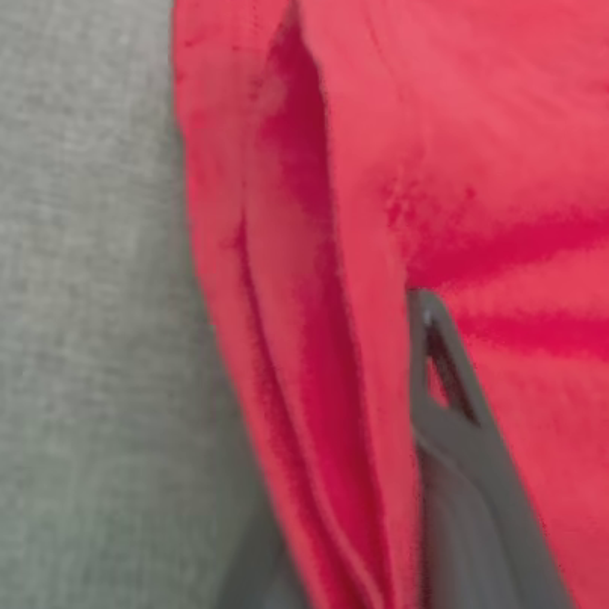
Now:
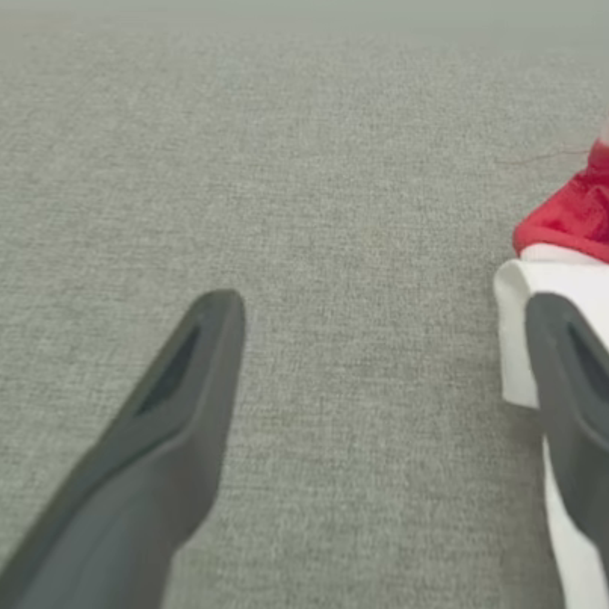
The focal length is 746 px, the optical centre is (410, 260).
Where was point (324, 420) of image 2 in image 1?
out of view
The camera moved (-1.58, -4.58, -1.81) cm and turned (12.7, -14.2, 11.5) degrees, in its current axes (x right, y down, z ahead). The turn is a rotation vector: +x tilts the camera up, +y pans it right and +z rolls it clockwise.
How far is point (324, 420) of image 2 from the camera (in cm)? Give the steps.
Match in image 1: out of view, so can't triangulate
Depth by eye ≈ 18.4 cm
